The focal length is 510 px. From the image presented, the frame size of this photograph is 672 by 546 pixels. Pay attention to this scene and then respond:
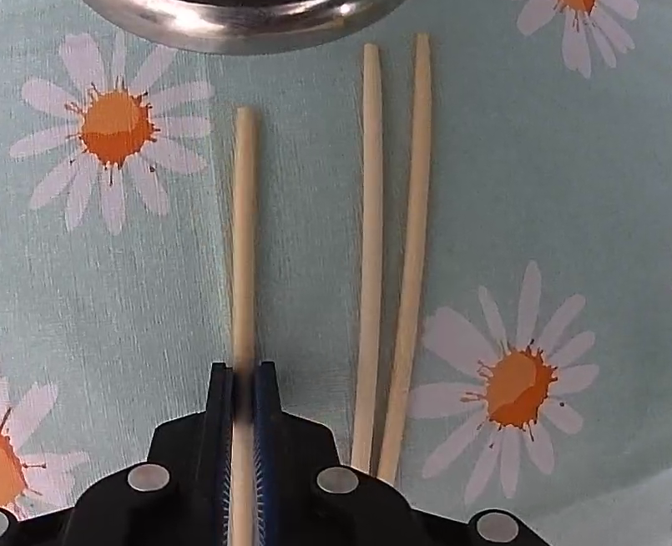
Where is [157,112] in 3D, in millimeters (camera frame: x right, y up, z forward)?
(-45, 42, 122)

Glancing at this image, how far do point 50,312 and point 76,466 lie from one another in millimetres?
43

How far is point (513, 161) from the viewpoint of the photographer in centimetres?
14.1

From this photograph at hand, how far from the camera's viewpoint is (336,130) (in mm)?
131

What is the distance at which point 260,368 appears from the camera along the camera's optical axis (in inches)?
4.76

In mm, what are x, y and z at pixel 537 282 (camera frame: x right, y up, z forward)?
(59, -3, 143)

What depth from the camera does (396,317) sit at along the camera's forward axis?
13.4 cm

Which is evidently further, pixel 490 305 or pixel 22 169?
pixel 490 305

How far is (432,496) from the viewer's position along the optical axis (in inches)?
5.47

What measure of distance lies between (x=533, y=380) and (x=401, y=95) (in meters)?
0.090

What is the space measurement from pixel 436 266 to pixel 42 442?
0.384 ft

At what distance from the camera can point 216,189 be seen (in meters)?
0.126

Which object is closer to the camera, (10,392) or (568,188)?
(10,392)

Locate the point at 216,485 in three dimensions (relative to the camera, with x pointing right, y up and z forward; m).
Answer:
(-0.019, -0.036, 0.080)

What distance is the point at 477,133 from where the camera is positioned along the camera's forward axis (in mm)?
138

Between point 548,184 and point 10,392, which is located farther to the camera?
point 548,184

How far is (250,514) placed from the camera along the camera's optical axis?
0.128m

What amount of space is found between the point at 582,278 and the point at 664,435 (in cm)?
7.6

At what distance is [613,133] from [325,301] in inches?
4.32

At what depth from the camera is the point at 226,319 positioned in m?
0.127

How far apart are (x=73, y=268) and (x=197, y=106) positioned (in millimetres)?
53
